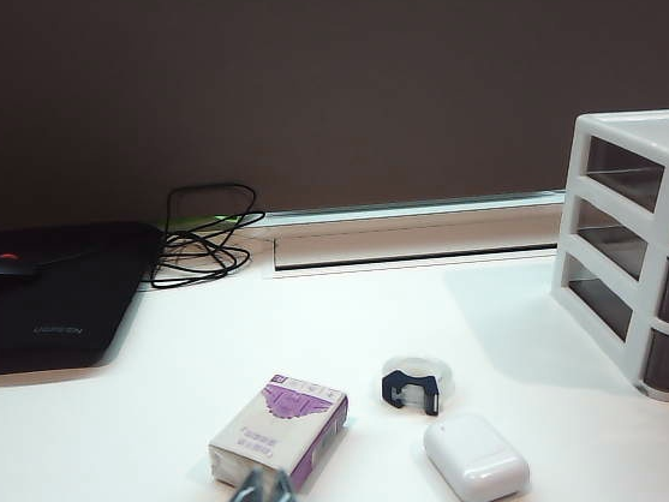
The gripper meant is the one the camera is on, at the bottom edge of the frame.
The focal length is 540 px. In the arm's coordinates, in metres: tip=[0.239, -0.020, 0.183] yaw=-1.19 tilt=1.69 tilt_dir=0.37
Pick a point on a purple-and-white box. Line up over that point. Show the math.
Purple-and-white box: pixel (279, 429)
Where the gripper would land: below the image
Gap right in the image: about -0.024 m
Gap up in the image: about 0.182 m
Image right, in the arm's axes = (cos(yaw), sin(yaw)) = (cos(-1.19), sin(-1.19)) = (0.372, -0.928)
Image up, in the arm's axes = (-sin(yaw), cos(yaw)) = (0.928, 0.372)
Move = gap right * image right + gap up * image up = -0.024 * (0.372, -0.928) + 0.182 * (0.928, 0.372) = (0.160, 0.090) m
Target = tip + move = (0.239, -0.020) + (0.160, 0.090) = (0.399, 0.070) m
Distance to move = sqrt(0.160^2 + 0.090^2) = 0.184 m
Lined up before moving (within 0.02 m)? 0.184 >= 0.02, so no
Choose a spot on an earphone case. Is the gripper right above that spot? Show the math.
Earphone case: pixel (476, 456)
Where the gripper would land: below the image
Gap right in the image: about 0.083 m
Gap up in the image: about 0.164 m
Image right, in the arm's axes = (cos(yaw), sin(yaw)) = (cos(-1.19), sin(-1.19)) = (0.372, -0.928)
Image up, in the arm's axes = (-sin(yaw), cos(yaw)) = (0.928, 0.372)
Move = gap right * image right + gap up * image up = 0.083 * (0.372, -0.928) + 0.164 * (0.928, 0.372) = (0.183, -0.016) m
Target = tip + move = (0.239, -0.020) + (0.183, -0.016) = (0.422, -0.036) m
Distance to move = sqrt(0.183^2 + (-0.016)^2) = 0.184 m
Lined up (within 0.02 m)? 0.184 >= 0.02, so no
